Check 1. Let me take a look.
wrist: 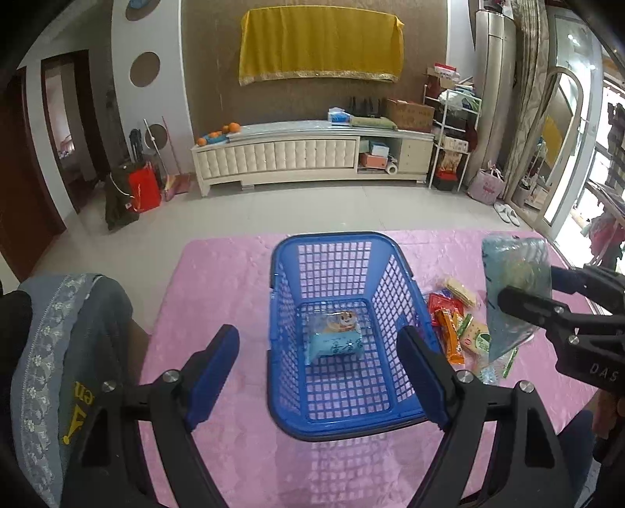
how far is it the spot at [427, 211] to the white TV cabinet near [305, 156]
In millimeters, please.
898
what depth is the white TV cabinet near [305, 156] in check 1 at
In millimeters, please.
1502
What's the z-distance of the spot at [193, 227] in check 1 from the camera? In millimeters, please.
1332
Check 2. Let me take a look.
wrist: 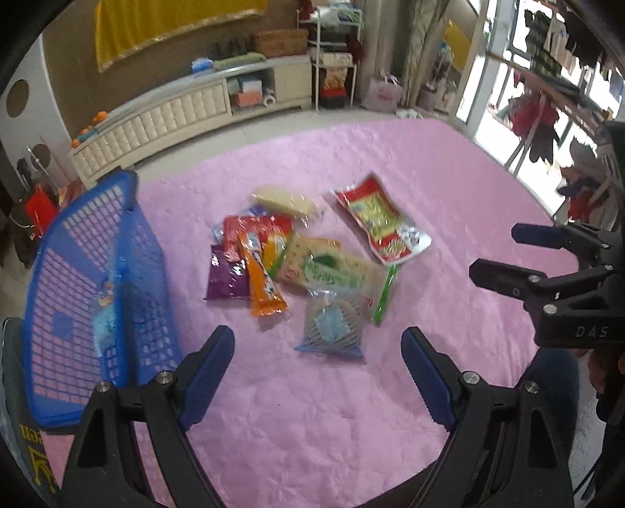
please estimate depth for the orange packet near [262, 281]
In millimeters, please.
250
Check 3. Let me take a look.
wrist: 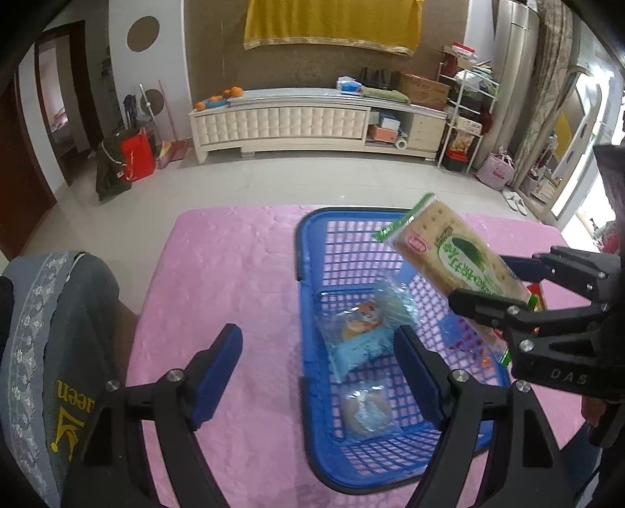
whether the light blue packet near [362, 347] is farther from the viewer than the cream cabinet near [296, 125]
No
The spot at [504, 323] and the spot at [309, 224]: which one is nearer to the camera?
spot at [504, 323]
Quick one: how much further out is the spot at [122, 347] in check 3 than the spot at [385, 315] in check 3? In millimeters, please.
181
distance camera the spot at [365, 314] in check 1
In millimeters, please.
404
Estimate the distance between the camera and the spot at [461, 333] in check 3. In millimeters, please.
211
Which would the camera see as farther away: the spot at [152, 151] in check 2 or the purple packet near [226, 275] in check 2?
spot at [152, 151] in check 2
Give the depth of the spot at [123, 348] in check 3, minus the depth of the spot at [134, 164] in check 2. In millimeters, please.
-728
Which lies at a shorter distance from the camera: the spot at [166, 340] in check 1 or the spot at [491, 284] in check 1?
spot at [491, 284] in check 1
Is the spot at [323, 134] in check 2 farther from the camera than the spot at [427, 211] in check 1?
No
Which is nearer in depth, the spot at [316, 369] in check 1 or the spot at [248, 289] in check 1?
spot at [316, 369] in check 1
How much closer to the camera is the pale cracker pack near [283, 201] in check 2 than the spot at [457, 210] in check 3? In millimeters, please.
941
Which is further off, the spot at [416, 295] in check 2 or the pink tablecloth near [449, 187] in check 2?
pink tablecloth near [449, 187] in check 2
